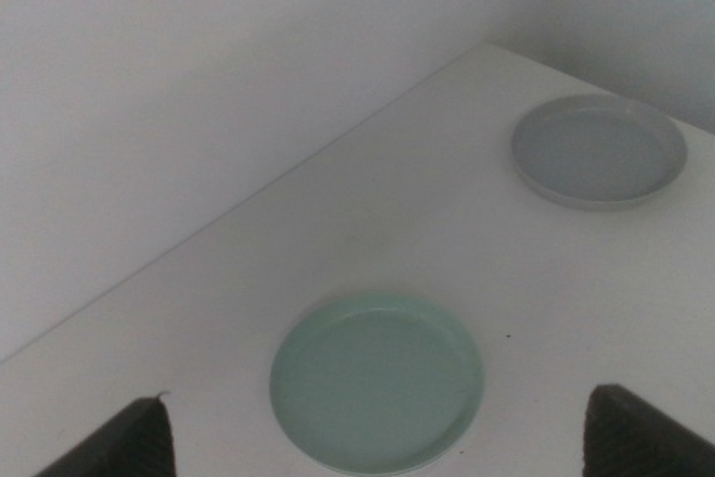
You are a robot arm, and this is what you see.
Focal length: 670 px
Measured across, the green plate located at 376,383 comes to 18.6 cm.
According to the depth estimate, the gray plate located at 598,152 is 74.2 cm from the camera.
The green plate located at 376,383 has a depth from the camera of 60.1 cm.
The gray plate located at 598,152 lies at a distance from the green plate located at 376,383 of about 36.6 cm.
